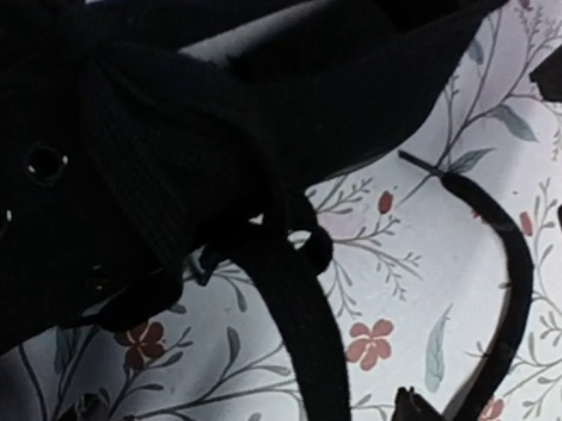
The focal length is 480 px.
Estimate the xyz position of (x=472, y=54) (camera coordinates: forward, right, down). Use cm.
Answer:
(18.9, 8.4, -6.6)

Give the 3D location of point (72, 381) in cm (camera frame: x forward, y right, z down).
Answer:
(12.4, -5.9, 5.0)

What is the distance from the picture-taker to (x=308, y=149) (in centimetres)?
9.9

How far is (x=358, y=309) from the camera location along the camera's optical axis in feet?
0.51

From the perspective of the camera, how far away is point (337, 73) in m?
0.09

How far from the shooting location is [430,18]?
108 mm

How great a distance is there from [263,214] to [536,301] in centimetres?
14.4

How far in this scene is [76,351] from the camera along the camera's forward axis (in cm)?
12.6

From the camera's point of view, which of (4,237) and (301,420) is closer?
(4,237)

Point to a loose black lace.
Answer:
(299,324)

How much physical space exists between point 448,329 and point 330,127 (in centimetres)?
10.2

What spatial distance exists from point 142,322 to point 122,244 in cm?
4.5

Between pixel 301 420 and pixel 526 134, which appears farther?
pixel 526 134

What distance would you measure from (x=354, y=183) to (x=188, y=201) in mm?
89

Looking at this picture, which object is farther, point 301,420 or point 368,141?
point 301,420

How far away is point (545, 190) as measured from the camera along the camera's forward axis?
0.625 feet

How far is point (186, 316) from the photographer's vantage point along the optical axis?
13.7 centimetres

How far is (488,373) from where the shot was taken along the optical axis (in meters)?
0.17
